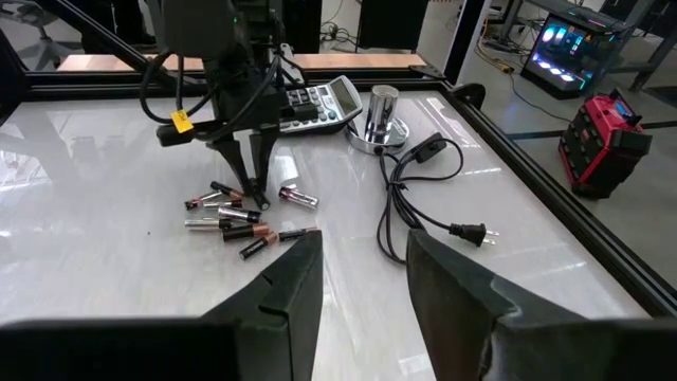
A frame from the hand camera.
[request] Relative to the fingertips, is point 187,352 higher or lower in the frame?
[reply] lower
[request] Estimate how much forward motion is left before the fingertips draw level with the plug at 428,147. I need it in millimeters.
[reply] 385
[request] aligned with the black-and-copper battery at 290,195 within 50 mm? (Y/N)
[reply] N
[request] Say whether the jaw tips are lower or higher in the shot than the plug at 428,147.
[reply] lower
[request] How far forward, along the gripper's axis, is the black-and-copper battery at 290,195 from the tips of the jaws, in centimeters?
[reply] 29.0
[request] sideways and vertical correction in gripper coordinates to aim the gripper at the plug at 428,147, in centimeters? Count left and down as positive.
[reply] (-11.9, 6.0)
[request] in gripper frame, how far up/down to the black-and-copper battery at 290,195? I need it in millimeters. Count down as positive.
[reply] 95
